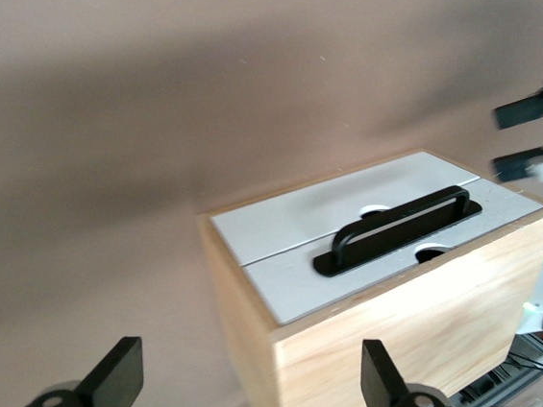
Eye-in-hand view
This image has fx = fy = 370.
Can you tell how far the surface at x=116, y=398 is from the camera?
Approximately 5.0 inches

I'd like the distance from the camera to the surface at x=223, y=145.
Approximately 16.3 inches

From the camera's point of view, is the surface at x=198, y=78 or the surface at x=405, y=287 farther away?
The surface at x=198, y=78

